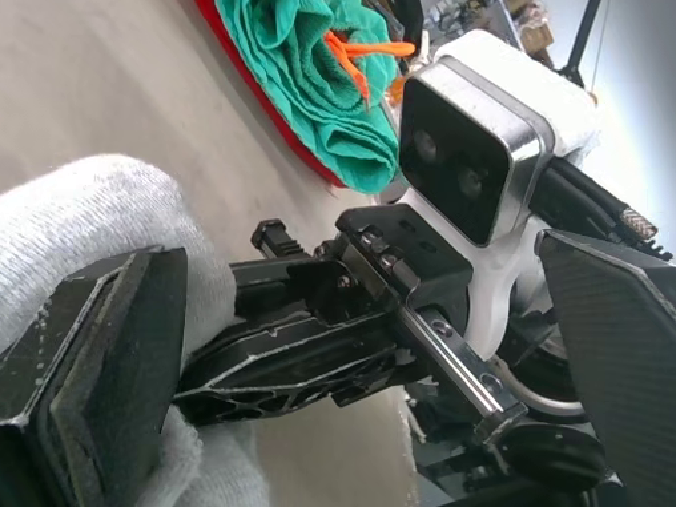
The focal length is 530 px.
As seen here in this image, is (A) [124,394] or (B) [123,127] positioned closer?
(A) [124,394]

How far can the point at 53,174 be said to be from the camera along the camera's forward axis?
9.2 centimetres

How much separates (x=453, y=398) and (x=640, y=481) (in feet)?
0.197

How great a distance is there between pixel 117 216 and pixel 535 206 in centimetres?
9.8

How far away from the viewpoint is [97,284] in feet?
0.241

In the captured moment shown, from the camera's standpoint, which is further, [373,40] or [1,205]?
[373,40]

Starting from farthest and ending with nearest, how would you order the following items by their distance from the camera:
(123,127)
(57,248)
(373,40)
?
1. (373,40)
2. (123,127)
3. (57,248)

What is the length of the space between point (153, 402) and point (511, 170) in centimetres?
8.9

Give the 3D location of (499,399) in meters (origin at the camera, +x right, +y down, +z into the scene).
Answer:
(0.038, 0.034, 0.127)

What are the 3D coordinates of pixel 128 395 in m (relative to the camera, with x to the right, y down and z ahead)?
(-0.028, 0.019, 0.069)

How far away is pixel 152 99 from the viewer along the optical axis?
0.196m

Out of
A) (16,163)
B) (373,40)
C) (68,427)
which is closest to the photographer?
(68,427)

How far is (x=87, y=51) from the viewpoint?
0.169 metres

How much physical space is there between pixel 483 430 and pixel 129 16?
19.9 centimetres

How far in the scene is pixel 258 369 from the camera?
0.381 feet

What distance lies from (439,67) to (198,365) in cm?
9.3

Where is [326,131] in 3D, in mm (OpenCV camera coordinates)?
(-7, -77, 327)

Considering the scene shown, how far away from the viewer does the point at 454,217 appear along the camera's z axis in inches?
5.74

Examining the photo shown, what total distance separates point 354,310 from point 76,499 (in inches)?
3.86

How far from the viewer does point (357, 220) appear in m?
0.156

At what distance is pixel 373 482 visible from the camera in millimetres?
239

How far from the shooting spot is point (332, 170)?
1.128 ft

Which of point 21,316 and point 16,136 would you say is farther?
point 16,136
